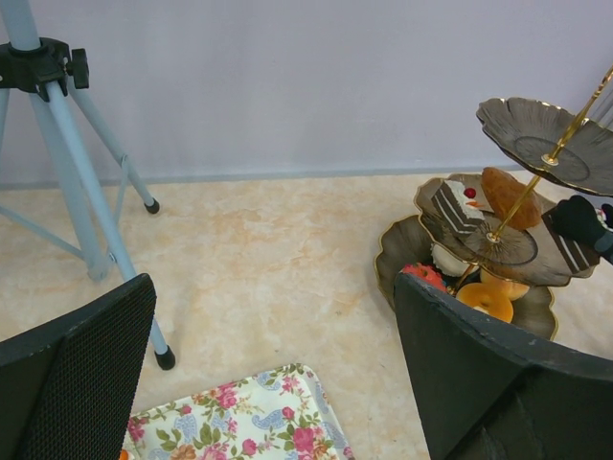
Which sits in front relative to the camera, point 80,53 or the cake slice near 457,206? Point 80,53
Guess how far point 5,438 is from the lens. Around 6.3 cm
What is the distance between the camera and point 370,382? Around 49.2 cm
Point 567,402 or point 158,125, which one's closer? Point 567,402
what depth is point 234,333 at Around 50.0 cm
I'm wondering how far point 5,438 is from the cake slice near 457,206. Around 49.2 cm
